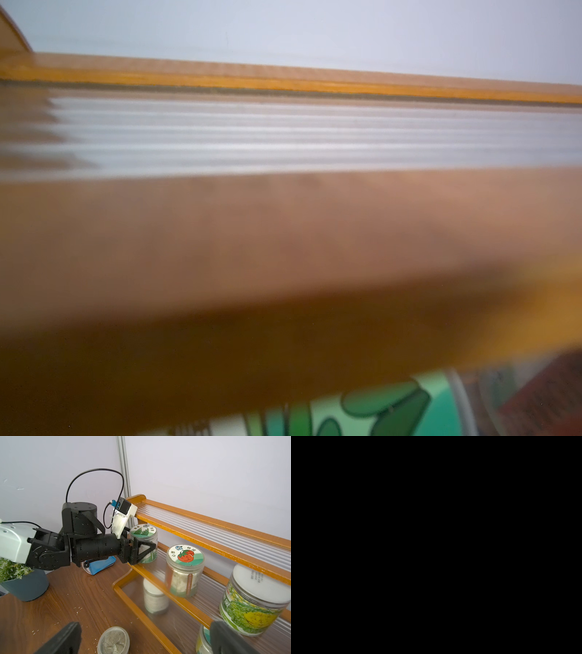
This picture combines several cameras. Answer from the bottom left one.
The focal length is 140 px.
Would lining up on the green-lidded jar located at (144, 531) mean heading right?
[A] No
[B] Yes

B

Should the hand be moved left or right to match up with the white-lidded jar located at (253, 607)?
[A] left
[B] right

B

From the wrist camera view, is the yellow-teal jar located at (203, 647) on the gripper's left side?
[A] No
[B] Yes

A

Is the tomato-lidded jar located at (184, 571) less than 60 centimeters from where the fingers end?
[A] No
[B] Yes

B

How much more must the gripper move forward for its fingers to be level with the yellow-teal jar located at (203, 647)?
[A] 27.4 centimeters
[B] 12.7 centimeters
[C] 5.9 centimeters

B

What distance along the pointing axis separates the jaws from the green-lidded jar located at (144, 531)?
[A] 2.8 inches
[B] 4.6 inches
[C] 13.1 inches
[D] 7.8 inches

C

